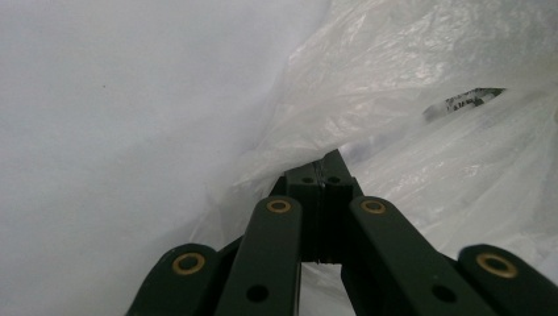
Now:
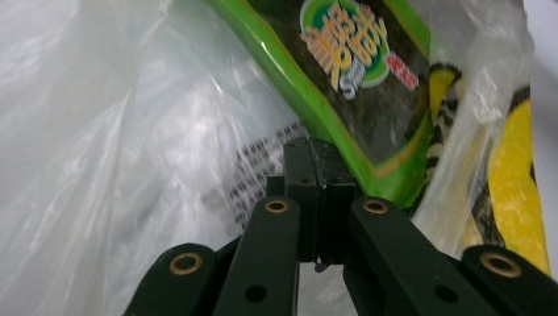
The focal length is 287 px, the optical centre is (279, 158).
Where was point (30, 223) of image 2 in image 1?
[348, 72]
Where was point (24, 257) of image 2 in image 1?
[346, 88]
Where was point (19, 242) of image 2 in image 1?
[344, 80]
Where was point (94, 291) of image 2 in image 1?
[369, 125]
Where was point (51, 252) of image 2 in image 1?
[356, 92]
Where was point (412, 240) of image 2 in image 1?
on the gripper
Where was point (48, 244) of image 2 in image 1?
[354, 87]
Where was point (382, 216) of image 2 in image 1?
on the gripper
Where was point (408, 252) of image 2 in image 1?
on the gripper
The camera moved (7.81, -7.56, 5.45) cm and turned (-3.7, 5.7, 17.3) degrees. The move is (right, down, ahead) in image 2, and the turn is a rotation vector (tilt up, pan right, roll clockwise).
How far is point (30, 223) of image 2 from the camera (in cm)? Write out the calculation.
Same point in image 1: (348, 72)
Lens distortion: small
With the camera's turn undone = (348, 72) rotated by (3.7, -5.7, -17.3) degrees = (289, 40)
Disparity in x = 289 − 30 = 259 px
Pixels from centre = 289 − 279 = 10 px
Depth = (focal length × move right − pixels from centre × move ahead) / disparity = (287 × 7.81 − 10 × 5.45) / 259 = (2241.47 − 54.5) / 259 = 2186.97 / 259 = 8.4 cm
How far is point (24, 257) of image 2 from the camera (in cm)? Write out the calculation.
Same point in image 1: (346, 88)
Lens distortion: small
With the camera's turn undone = (346, 88) rotated by (3.7, -5.7, -17.3) degrees = (291, 57)
Disparity in x = 291 − 24 = 267 px
Pixels from centre = 291 − 279 = 12 px
Depth = (focal length × move right − pixels from centre × move ahead) / disparity = (287 × 7.81 − 12 × 5.45) / 267 = (2241.47 − 65.4) / 267 = 2176.07 / 267 = 8.2 cm
